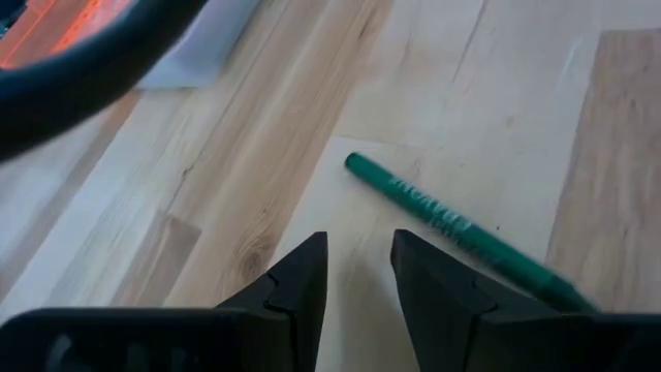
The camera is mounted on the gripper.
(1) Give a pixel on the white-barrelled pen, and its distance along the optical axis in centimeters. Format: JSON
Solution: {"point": null, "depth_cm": null}
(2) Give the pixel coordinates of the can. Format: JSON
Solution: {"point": null}
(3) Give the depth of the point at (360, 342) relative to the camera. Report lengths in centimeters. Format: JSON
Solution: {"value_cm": 10.2}
